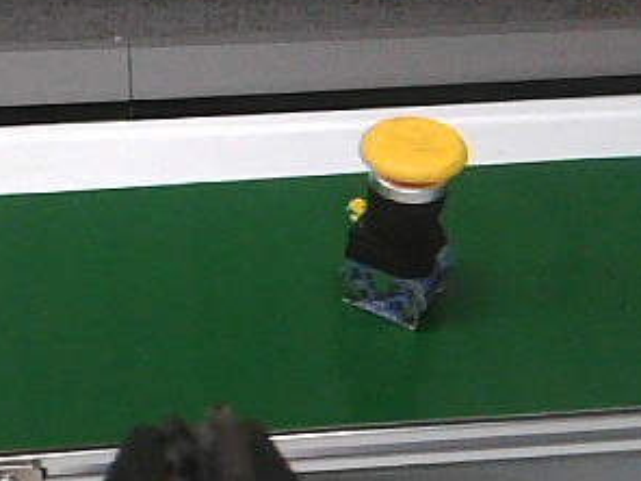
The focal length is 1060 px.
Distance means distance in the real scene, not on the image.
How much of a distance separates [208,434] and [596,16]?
57.6cm

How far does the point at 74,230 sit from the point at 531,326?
0.193 meters

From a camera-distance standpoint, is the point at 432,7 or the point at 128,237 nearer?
the point at 128,237

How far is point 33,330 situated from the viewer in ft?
1.325

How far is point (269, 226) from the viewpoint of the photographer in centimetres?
46.3

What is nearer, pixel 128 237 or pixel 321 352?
pixel 321 352

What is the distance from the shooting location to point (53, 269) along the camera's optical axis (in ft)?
1.416

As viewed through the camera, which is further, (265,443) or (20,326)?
(20,326)

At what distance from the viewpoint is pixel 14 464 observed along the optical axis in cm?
35.7

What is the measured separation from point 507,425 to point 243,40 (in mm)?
319

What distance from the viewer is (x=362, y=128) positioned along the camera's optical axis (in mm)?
645

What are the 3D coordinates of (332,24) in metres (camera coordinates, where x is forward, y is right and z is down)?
(0.622, 0.006, -0.125)

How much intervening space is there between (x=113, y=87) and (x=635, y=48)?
31.7 cm

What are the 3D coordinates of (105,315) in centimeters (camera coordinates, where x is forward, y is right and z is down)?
(41.3, -8.5, 3.0)

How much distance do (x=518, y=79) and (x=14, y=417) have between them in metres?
0.418

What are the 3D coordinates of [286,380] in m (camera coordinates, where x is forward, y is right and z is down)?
(0.394, -0.012, 0.052)

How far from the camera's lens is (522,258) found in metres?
0.454

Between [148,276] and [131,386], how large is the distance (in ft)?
0.201

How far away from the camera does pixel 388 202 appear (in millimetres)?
392

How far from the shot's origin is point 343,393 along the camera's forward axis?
39.1cm

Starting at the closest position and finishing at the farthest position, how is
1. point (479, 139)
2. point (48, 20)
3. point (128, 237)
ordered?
point (128, 237) → point (48, 20) → point (479, 139)

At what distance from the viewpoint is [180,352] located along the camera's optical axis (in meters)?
0.401

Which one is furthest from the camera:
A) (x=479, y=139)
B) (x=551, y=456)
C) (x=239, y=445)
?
(x=479, y=139)
